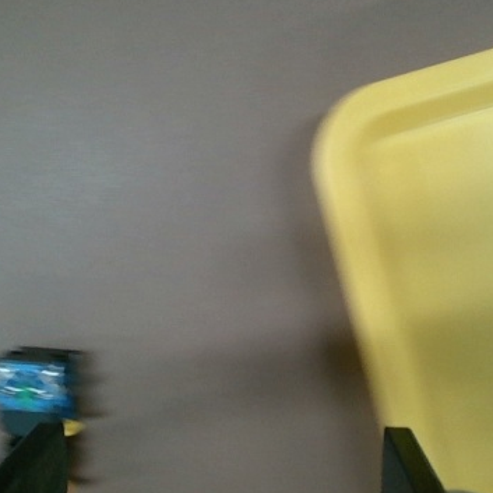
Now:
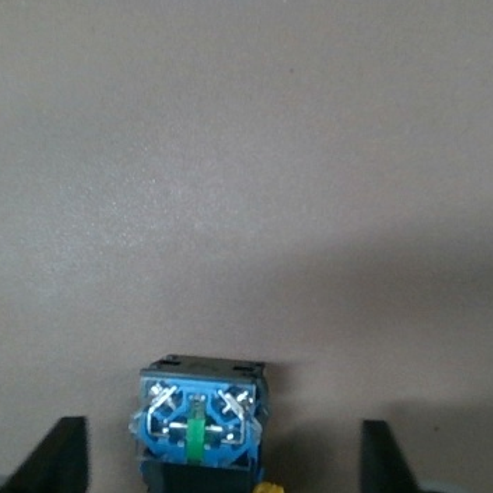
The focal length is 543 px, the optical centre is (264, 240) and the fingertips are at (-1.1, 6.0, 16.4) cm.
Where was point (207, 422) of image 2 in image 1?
[32, 387]
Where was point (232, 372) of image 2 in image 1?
[51, 358]
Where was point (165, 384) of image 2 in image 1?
[6, 367]
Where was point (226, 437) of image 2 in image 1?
[44, 395]
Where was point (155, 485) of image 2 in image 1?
out of view
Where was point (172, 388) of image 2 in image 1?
[10, 369]
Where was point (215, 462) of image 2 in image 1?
[37, 409]
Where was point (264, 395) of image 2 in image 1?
[73, 371]
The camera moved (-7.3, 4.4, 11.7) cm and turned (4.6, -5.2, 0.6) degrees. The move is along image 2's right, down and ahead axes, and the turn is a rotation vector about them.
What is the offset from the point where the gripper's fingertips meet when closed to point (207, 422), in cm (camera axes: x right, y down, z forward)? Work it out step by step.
Same point in image 1: (32, 387)
Lens distortion: small
Corrected for the turn = (32, 387) rotated by (-4.6, 5.2, -0.6) degrees = (85, 431)
Disparity in x = 85 - 207 = -122 px
Pixels from centre = 85 - 264 = -179 px
Depth = (focal length * move right - pixels from centre * move ahead) / disparity = (543 * (-7.3) - (-179) * 11.7) / (-122) = (-3963.9 - (-2094.3)) / (-122) = -1869.6 / (-122) = 15.3 cm
Right of the camera = (x - centre x) * depth / focal length = (207 - 264) * 15.3 / 543 = -1.6 cm
Down from the camera = (y - centre y) * depth / focal length = (422 - 240) * 15.3 / 543 = 5.1 cm
Offset = (right, down, depth) - fingertips = (-1.6, 5.1, 15.3) - (-1.1, 6.0, 16.4) = (-0.5, -0.9, -1.1) cm
Between the fingers? yes
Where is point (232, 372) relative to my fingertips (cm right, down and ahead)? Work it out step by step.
Same point in image 1: (51, 358)
Lens distortion: small
Corrected for the turn = (51, 358) rotated by (-4.6, 5.2, -0.6) degrees = (104, 402)
Disparity in x = 104 - 232 = -128 px
Pixels from centre = 104 - 264 = -160 px
Depth = (focal length * move right - pixels from centre * move ahead) / disparity = (543 * (-7.3) - (-160) * 11.7) / (-128) = (-3963.9 - (-1872)) / (-128) = -2091.9 / (-128) = 16.3 cm
Right of the camera = (x - centre x) * depth / focal length = (232 - 264) * 16.3 / 543 = -1.0 cm
Down from the camera = (y - centre y) * depth / focal length = (372 - 240) * 16.3 / 543 = 4.0 cm
Offset = (right, down, depth) - fingertips = (-1.0, 4.0, 16.3) - (-1.1, 6.0, 16.4) = (0.1, -2.0, -0.1) cm
Between the fingers? no
